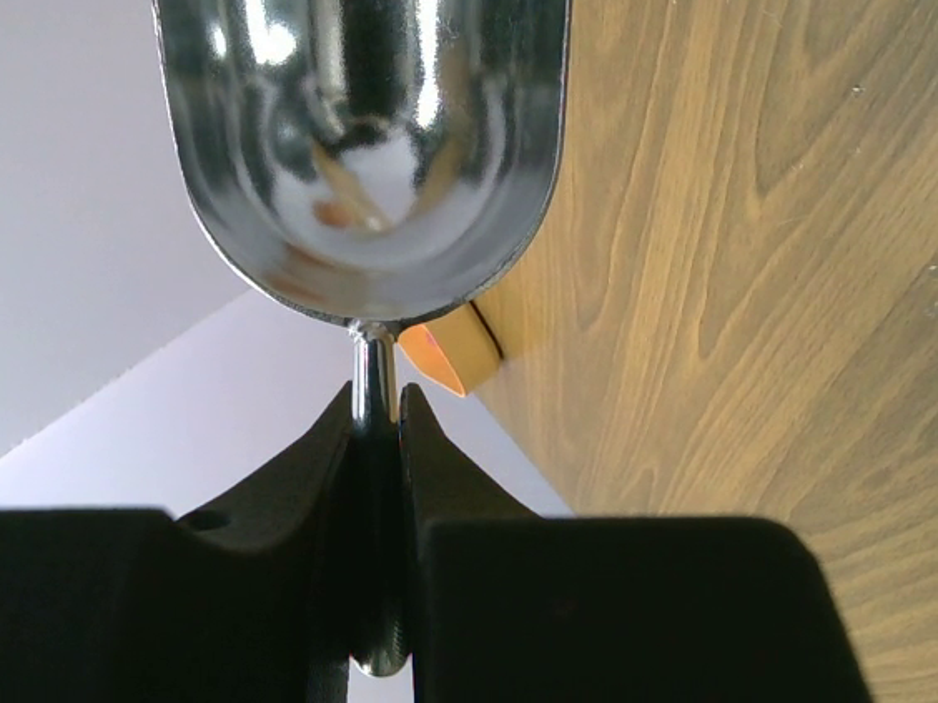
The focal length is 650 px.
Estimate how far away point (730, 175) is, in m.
0.196
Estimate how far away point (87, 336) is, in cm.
80.6
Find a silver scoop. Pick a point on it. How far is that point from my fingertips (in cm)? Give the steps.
Where the fingertips would meet: pixel (382, 394), depth ≈ 14.9 cm
Silver scoop: pixel (363, 55), depth ≈ 9.7 cm
Forward = object depth - fingertip depth = 9.7 - 14.9 = -5.2 cm
Right of the fingertips ≈ -0.1 cm
Down from the fingertips ≈ -5.7 cm
Distance = √(forward² + right² + down²) = √((-5.2)² + (-0.1)² + (-5.7)²) = 7.7 cm
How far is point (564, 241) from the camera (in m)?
0.318
